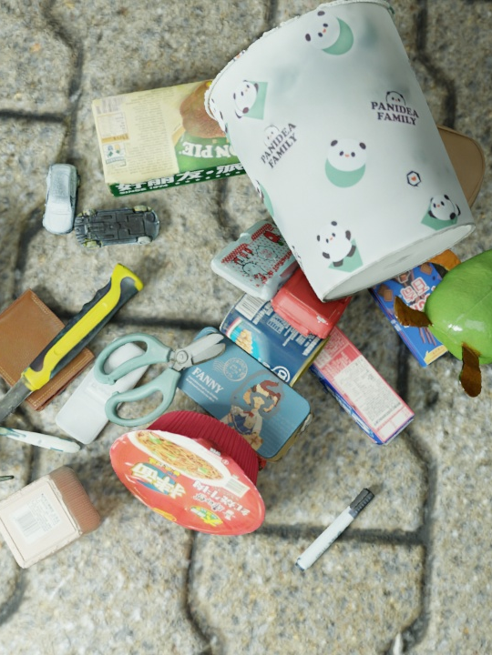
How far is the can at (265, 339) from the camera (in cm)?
97.7
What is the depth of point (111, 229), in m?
1.036
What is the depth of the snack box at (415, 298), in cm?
107.5
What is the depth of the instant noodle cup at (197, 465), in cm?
96.9
